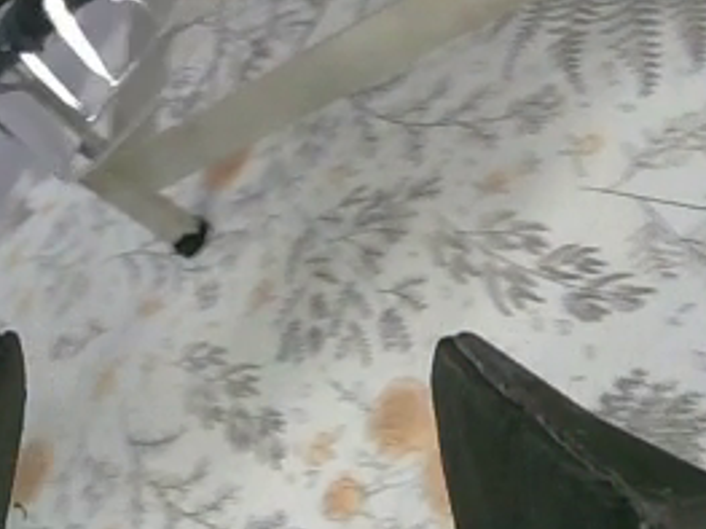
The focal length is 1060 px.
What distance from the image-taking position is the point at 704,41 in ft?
1.281

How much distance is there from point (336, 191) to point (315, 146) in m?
0.039

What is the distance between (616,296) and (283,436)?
0.152 meters

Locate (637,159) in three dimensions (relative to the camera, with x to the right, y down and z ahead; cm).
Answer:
(10.0, -3.8, 38.6)

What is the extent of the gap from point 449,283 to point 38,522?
261 mm

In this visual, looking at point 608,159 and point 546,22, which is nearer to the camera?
point 608,159

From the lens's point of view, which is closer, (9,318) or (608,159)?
(608,159)

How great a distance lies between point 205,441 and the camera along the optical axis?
47.3cm

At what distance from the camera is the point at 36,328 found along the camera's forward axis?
0.634 meters

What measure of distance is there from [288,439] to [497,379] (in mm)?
321

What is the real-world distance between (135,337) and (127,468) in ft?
0.256

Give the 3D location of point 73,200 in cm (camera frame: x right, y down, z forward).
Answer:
(-18.5, -4.3, 68.1)

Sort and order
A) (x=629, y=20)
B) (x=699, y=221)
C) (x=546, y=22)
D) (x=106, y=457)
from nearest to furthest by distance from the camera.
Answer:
(x=699, y=221), (x=629, y=20), (x=546, y=22), (x=106, y=457)

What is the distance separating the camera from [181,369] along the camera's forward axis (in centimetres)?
51.2

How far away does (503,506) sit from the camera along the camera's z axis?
0.383ft

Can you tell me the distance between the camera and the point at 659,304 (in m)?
0.353

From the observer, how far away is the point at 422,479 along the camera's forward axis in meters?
0.383

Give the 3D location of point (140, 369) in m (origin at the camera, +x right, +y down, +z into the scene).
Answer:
(-0.109, 0.054, 0.533)

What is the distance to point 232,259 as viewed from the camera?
1.721 ft

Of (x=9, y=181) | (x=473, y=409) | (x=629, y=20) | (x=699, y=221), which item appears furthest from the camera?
(x=9, y=181)

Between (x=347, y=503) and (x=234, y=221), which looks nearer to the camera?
(x=347, y=503)

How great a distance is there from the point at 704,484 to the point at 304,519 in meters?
0.328

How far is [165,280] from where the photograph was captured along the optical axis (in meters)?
0.560
